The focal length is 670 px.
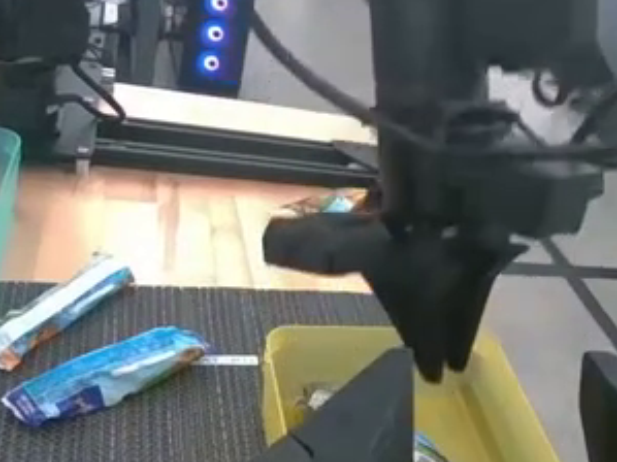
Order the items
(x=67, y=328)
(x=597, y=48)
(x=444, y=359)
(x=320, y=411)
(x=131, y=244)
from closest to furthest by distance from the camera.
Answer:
(x=320, y=411)
(x=597, y=48)
(x=444, y=359)
(x=67, y=328)
(x=131, y=244)

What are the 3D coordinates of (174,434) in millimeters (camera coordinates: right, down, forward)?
(-90, 141, 474)

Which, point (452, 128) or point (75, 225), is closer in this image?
point (452, 128)

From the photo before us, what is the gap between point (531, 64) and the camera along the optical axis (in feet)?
0.970

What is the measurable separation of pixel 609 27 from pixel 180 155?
0.546 meters

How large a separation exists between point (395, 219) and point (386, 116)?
5.1 cm

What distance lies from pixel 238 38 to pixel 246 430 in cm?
253.3

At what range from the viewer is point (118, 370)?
0.487 meters

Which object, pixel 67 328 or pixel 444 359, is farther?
pixel 67 328

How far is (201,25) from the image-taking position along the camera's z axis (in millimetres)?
2782

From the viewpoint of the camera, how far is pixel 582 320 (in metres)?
2.114

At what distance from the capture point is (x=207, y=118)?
847 mm

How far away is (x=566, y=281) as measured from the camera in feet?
7.551

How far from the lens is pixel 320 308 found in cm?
61.0

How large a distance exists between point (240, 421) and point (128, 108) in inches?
18.06

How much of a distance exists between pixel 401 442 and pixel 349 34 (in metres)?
4.001

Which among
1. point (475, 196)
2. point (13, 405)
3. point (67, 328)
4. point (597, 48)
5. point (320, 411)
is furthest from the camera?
point (67, 328)

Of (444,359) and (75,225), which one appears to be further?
(75,225)

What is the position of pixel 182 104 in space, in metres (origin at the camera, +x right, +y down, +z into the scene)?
(-0.147, -0.153, 0.869)

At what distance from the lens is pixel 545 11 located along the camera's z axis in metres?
0.275

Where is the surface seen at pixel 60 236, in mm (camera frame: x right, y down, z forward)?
(-210, 6, 630)

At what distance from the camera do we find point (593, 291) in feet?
7.437

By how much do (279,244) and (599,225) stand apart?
8.909 ft
